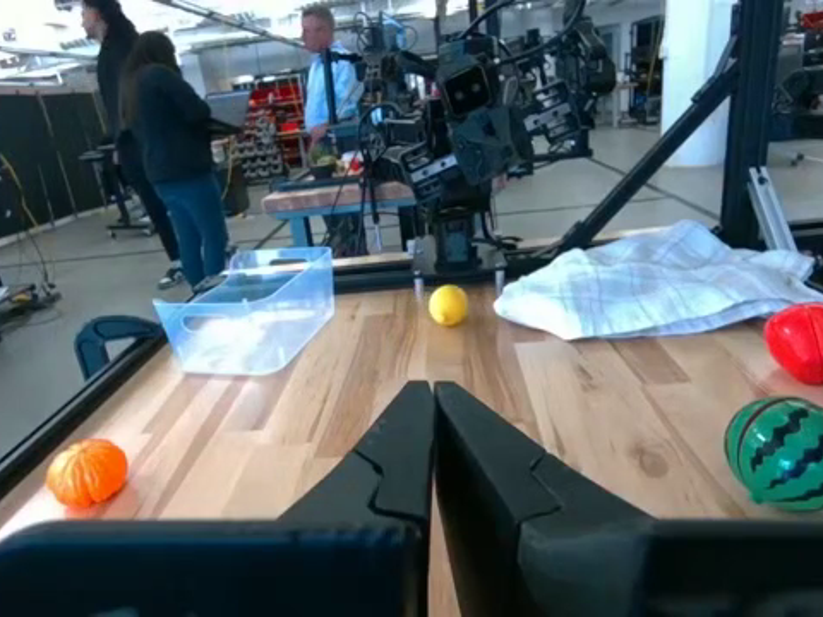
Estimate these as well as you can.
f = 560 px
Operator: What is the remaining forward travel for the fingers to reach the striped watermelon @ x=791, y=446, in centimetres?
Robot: 15.6 cm
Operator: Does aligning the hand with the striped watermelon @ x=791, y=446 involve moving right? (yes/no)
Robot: Yes
